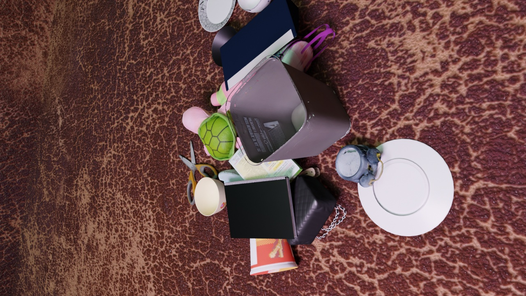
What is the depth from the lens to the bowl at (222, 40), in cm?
116.9
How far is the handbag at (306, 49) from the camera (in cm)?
93.5
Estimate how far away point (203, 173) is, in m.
1.293
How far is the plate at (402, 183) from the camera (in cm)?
81.1
